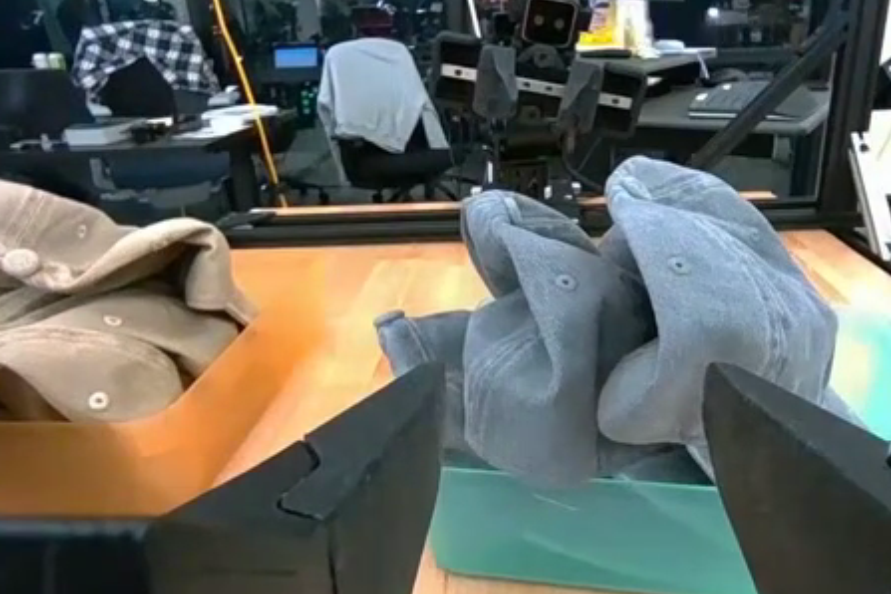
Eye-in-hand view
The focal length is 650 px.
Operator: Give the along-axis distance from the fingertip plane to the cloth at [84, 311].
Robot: It's 21.4 cm.
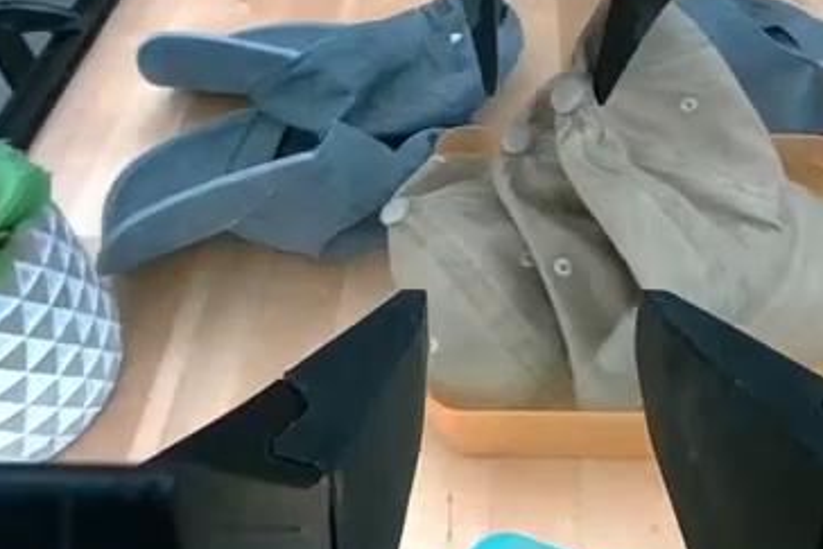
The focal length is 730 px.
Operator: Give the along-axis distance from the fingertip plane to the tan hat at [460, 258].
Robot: It's 20.9 cm.
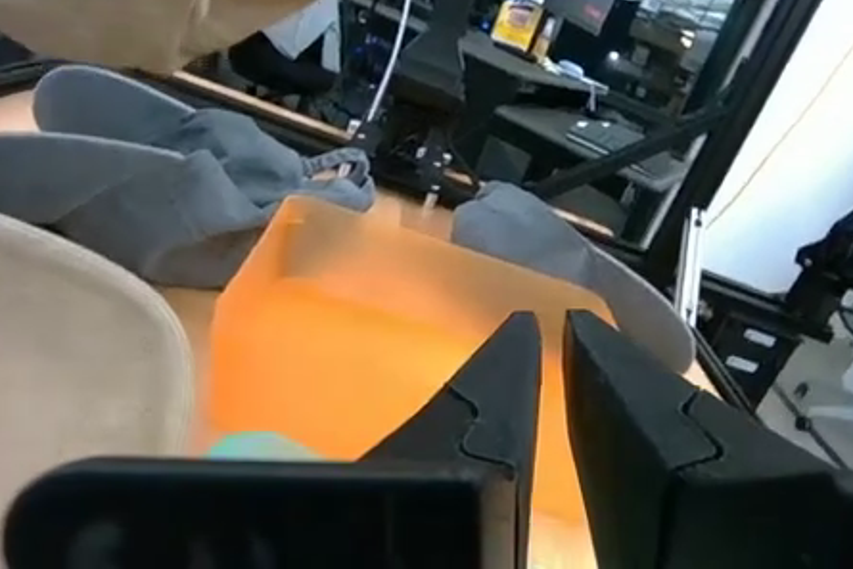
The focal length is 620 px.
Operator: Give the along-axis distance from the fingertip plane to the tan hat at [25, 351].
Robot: It's 10.9 cm.
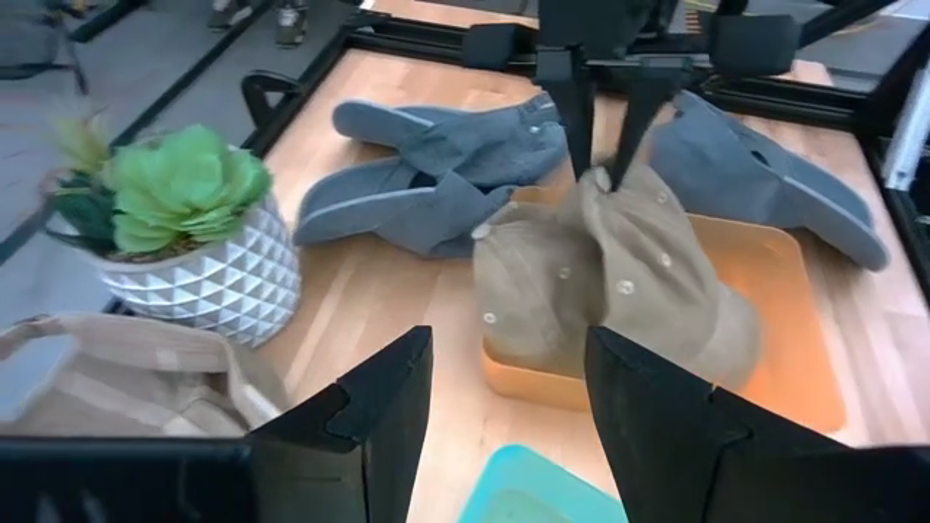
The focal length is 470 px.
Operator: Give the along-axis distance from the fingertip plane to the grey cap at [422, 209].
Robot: It's 30.9 cm.
